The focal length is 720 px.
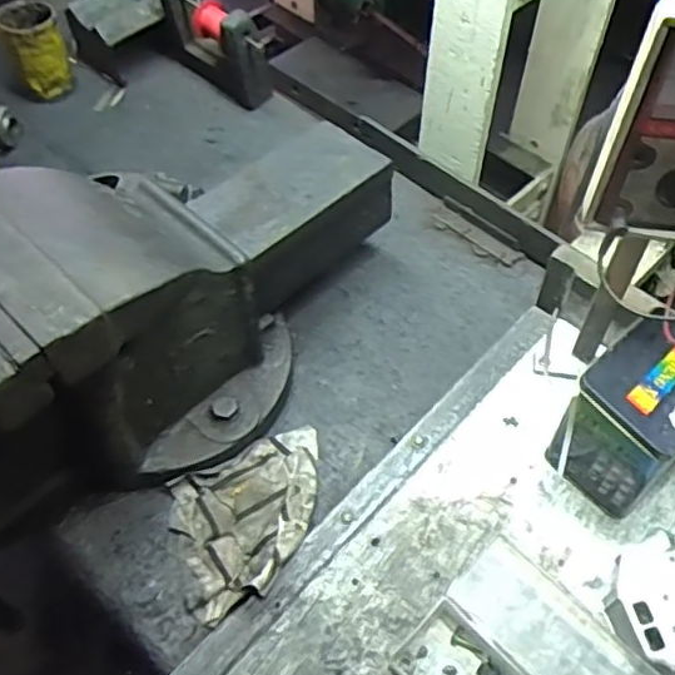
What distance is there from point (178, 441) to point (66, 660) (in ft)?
2.888

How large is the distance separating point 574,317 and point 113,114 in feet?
2.342

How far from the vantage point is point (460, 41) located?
884 mm

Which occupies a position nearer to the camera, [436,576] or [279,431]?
[436,576]

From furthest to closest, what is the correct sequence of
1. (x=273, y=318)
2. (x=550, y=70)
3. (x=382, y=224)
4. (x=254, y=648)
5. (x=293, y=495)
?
(x=550, y=70)
(x=382, y=224)
(x=273, y=318)
(x=293, y=495)
(x=254, y=648)

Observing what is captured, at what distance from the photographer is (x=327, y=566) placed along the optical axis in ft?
2.110

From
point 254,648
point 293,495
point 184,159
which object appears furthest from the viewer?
point 184,159

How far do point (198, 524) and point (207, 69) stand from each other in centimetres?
66.1

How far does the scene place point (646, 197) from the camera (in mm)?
500

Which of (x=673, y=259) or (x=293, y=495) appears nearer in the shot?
(x=293, y=495)

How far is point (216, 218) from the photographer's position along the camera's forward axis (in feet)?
2.305

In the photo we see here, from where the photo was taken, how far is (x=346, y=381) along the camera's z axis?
2.595 ft

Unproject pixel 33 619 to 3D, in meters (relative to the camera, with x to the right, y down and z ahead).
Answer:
(-0.535, 0.495, 1.342)

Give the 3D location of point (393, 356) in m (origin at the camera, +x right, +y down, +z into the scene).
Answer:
(0.064, 0.021, 0.813)

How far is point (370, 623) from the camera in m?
0.614

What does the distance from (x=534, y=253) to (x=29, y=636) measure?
1119 mm

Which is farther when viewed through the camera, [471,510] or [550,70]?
[550,70]

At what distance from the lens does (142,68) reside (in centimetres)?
106.7

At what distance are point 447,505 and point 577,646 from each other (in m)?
0.156

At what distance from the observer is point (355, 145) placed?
2.486 feet

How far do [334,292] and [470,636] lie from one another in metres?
0.403

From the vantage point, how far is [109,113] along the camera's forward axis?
1.049 metres

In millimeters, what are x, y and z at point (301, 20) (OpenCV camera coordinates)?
(-78, -682, 1526)
